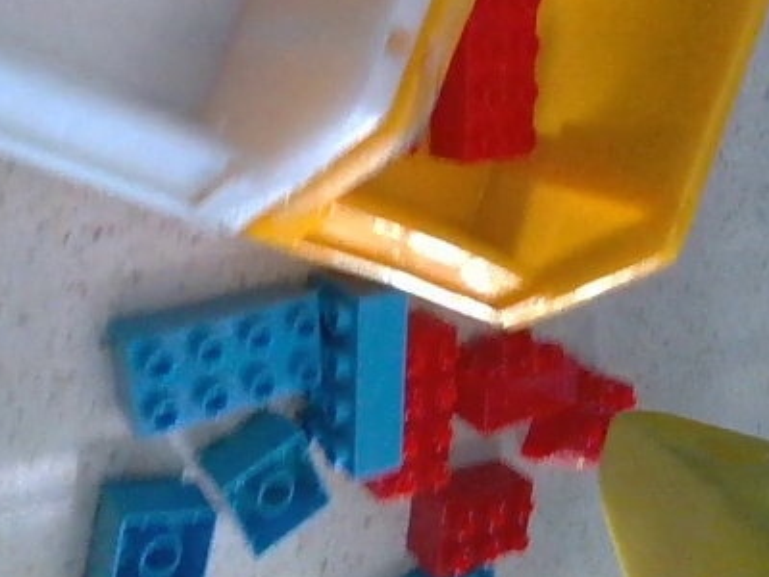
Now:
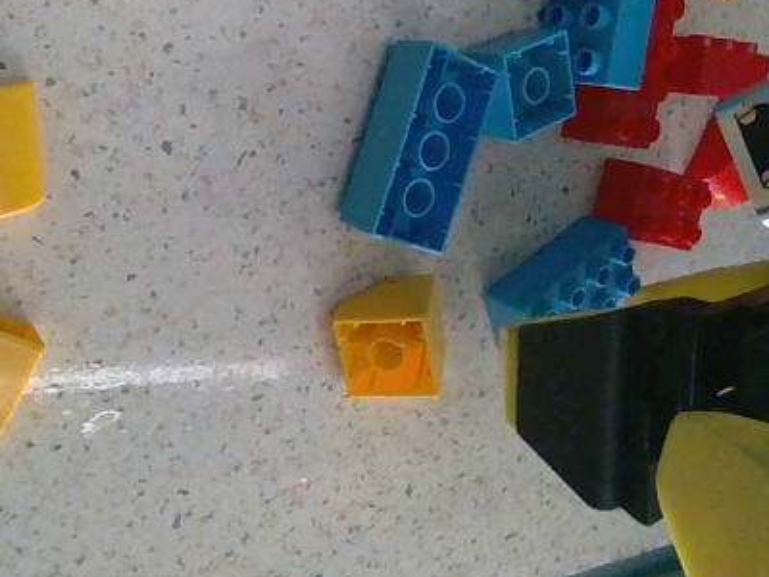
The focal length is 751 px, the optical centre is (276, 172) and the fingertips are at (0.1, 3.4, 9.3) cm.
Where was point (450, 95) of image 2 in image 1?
[161, 549]
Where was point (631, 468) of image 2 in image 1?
out of view
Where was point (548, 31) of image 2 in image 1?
[280, 438]
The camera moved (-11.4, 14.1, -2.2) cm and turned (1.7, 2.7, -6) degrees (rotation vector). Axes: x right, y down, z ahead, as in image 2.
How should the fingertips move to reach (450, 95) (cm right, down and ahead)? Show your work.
Match in image 1: (161, 549)
Lens distortion: small
With the camera's turn undone = (161, 549) rotated by (-1.7, -2.7, 6) degrees = (81, 565)
Shift in y = 565 − 95 = 470 px
Pixels from centre = 565 − 172 = 393 px
Depth = (focal length × move down − pixels from centre × move ahead) / shift = (751 × 14.1 − 393 × (-2.2)) / 470 = (10589.1 − (-864.6)) / 470 = 11453.7 / 470 = 24.4 cm
Right of the camera = (x − centre x) × depth / focal length = (450 − 276) × 24.4 / 751 = 5.7 cm
Down from the camera = (y − centre y) × depth / focal length = (95 − 172) × 24.4 / 751 = -2.5 cm
Offset = (right, down, depth) − fingertips = (5.7, -2.5, 24.4) − (0.1, 3.4, 9.3) = (5.6, -5.9, 15.1) cm
If I closed now, would that point be between the fingertips? no
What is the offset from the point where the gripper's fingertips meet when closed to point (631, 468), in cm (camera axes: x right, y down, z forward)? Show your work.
Match in image 1: out of view, so can't triangulate
Depth by eye ≈ 21.4 cm
Right of the camera = (x − centre x) × depth / focal length = (631 − 276) × 21.4 / 751 = 10.1 cm
Down from the camera = (y − centre y) × depth / focal length = (468 − 172) × 21.4 / 751 = 8.4 cm
Offset = (right, down, depth) − fingertips = (10.1, 8.4, 21.4) − (0.1, 3.4, 9.3) = (10.0, 5.0, 12.1) cm
If I closed now, would that point be between the fingertips? no
